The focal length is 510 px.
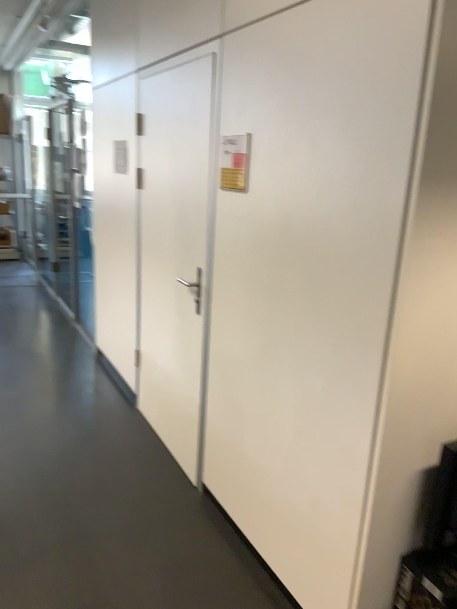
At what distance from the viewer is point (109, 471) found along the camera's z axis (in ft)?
8.73

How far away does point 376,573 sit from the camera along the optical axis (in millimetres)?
1680

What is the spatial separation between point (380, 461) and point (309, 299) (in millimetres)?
535

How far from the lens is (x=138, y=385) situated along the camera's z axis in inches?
134

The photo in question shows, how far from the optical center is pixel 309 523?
1731 mm

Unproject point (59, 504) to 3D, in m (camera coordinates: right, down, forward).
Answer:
(-0.79, 0.97, 2.40)

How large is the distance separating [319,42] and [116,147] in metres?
2.45

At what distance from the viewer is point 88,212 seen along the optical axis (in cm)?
377

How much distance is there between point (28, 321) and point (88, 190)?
1.87 metres

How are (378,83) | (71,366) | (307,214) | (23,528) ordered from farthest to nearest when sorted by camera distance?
1. (71,366)
2. (23,528)
3. (307,214)
4. (378,83)

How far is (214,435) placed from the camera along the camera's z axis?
2387 millimetres

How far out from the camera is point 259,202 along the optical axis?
1.90 metres

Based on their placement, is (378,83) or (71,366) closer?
(378,83)

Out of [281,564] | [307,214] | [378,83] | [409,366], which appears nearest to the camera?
[378,83]

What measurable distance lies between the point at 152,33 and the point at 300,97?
127cm

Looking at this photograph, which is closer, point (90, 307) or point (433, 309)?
point (433, 309)

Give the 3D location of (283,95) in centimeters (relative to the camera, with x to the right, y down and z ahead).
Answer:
(19, -68, 172)

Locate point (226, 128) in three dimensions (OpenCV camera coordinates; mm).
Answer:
(-6, -691, 2078)

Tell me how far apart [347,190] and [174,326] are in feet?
4.79

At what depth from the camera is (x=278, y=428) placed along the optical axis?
73.9 inches

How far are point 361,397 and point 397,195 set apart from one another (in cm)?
58

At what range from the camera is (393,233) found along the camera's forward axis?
1.31 metres

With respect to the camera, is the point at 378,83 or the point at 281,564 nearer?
the point at 378,83
